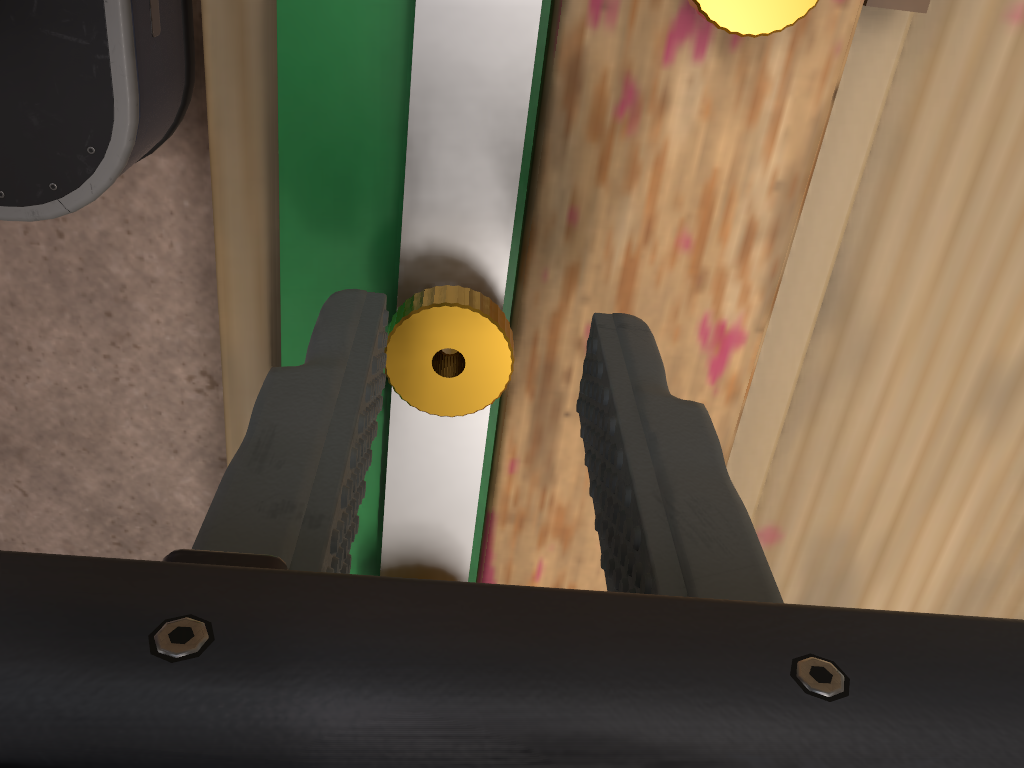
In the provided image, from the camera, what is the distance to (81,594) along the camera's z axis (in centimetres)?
7.1

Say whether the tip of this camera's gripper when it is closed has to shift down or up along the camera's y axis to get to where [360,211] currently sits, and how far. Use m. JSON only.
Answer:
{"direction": "up", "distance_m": 0.029}

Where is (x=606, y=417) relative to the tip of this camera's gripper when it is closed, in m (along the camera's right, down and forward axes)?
(0.019, 0.011, -0.028)

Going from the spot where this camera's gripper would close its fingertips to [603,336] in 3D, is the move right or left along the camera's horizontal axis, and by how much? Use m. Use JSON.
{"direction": "right", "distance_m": 0.020}

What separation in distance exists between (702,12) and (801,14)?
0.02m

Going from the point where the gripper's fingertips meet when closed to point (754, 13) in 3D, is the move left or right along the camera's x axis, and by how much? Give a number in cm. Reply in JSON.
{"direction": "right", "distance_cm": 4.6}

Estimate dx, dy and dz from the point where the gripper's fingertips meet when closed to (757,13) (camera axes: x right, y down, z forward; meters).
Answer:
(0.047, -0.057, -0.011)

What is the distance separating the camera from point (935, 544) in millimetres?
278

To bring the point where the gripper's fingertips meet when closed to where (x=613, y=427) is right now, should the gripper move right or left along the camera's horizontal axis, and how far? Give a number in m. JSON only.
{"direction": "right", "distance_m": 0.020}

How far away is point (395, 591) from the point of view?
2.97 inches

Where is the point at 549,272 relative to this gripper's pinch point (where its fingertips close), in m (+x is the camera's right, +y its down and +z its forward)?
(0.013, -0.018, 0.029)

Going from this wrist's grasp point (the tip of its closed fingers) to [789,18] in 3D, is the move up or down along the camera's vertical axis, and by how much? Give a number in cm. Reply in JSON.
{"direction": "up", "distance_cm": 5.6}

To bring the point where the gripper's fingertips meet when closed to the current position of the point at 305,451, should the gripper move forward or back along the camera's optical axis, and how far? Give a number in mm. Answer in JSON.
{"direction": "back", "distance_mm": 51}

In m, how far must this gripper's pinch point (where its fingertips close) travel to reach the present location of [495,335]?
0.01

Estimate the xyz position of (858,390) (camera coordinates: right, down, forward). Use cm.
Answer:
(9.6, 0.2, 24.9)

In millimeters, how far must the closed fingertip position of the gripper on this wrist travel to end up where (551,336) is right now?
39

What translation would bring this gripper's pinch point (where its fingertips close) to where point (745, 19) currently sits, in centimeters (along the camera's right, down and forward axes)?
(4.5, -5.6, -1.0)

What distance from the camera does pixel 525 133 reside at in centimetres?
17.7
